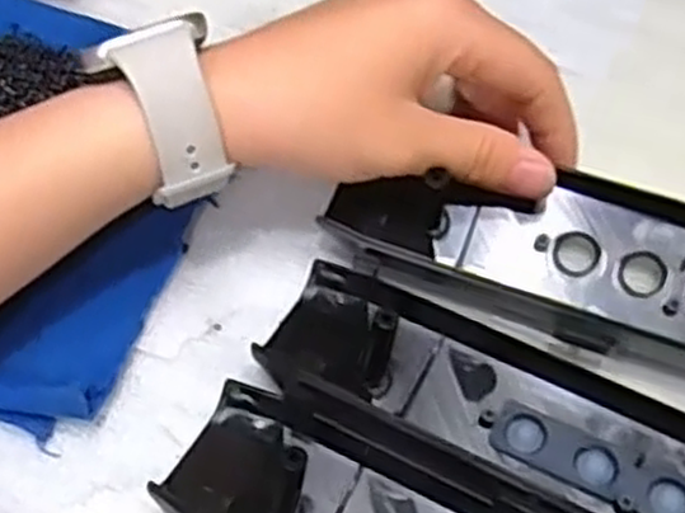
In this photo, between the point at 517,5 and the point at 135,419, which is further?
the point at 517,5

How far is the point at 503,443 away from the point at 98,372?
131 millimetres

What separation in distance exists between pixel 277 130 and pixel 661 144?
0.501 feet

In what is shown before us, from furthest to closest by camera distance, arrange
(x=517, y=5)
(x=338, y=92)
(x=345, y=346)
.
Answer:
(x=517, y=5)
(x=345, y=346)
(x=338, y=92)

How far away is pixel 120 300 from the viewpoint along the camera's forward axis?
0.32 m

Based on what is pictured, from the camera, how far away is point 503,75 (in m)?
0.30

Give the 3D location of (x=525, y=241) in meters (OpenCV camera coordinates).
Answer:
(0.062, -0.005, 0.329)

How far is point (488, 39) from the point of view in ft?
0.95

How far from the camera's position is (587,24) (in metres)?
0.38

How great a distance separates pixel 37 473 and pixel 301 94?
144mm

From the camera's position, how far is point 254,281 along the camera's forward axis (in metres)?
0.33

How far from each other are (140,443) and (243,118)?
0.11m

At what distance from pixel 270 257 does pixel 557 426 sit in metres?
0.11

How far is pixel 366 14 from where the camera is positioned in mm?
288

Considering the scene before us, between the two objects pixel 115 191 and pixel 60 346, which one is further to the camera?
pixel 60 346

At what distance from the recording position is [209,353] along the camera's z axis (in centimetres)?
31.5

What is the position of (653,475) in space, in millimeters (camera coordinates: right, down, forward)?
(91, 65, 290)

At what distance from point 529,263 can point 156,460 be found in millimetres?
141

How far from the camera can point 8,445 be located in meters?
0.30

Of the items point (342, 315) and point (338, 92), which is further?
point (342, 315)

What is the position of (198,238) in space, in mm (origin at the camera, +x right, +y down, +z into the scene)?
(-52, -7, 338)

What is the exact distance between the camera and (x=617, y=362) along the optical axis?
31.8 centimetres

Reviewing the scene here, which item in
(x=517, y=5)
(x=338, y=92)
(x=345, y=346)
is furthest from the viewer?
(x=517, y=5)
